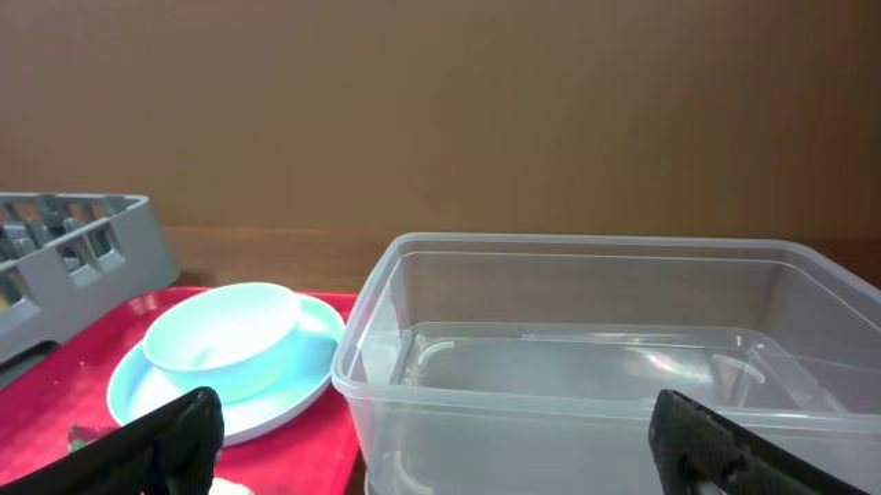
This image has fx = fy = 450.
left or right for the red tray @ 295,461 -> left
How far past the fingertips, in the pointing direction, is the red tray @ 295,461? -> 13.9 cm
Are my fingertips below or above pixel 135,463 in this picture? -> above
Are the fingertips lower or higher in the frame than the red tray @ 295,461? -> higher
